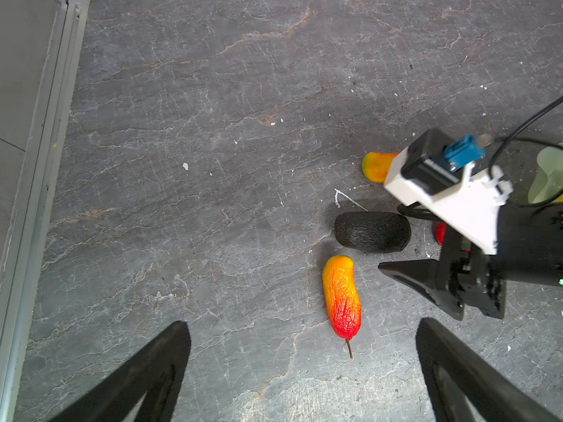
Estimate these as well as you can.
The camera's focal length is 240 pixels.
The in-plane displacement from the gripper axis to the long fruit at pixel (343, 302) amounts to 4.2 centimeters right and 11.1 centimeters down.
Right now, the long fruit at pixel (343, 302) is 16.7 centimeters from the gripper tips.
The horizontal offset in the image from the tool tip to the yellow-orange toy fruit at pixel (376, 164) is 9.1 centimeters right.
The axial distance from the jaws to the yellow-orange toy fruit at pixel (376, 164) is 22.2 centimeters.
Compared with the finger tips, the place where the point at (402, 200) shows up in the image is higher.
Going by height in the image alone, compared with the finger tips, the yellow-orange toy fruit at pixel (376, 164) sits higher.
